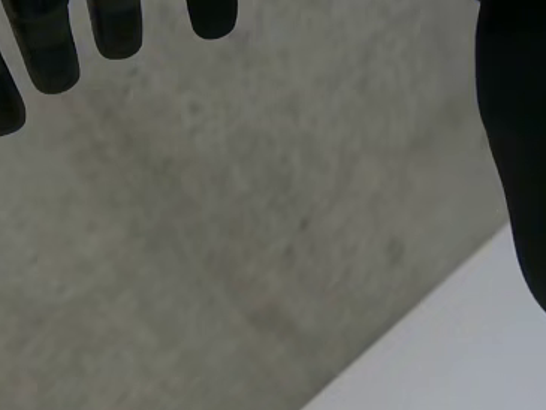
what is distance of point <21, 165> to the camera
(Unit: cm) 61.8 cm
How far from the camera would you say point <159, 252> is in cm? 64.9 cm
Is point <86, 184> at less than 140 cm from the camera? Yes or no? yes
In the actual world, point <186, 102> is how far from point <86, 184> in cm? 15.1 cm
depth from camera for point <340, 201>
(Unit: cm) 73.0 cm
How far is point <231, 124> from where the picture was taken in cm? 70.2 cm
